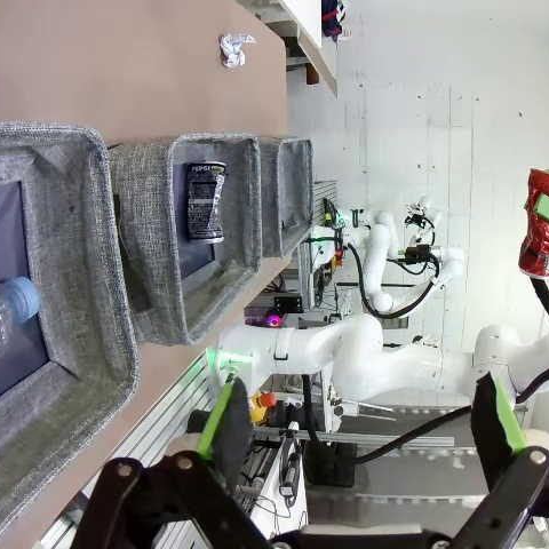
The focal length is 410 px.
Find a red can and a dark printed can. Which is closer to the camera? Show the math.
Red can: pixel (538, 252), depth ≈ 43.1 cm
Dark printed can: pixel (205, 176), depth ≈ 53.8 cm
Depths: 43.1 < 53.8
Answer: red can
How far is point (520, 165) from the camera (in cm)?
305.5
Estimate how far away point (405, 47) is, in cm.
290.8
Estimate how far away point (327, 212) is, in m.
2.137
